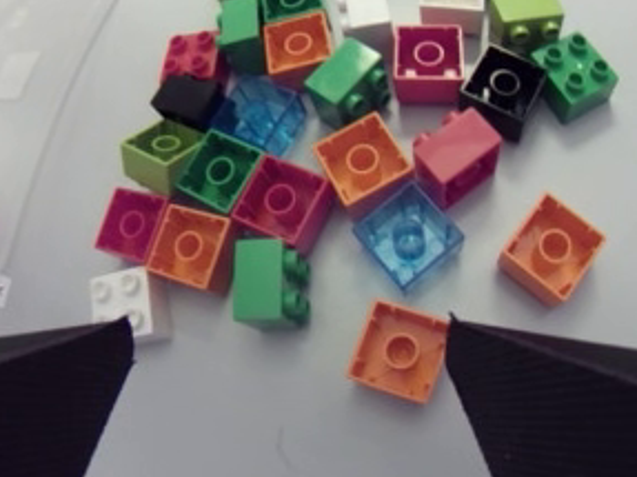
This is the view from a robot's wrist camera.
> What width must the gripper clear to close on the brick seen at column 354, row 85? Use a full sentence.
A gripper closing on the brick seen at column 354, row 85 needs an opening of about 3.6 centimeters.
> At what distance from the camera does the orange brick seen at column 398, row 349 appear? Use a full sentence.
The camera sees the orange brick seen at column 398, row 349 at a depth of 18.2 centimeters.
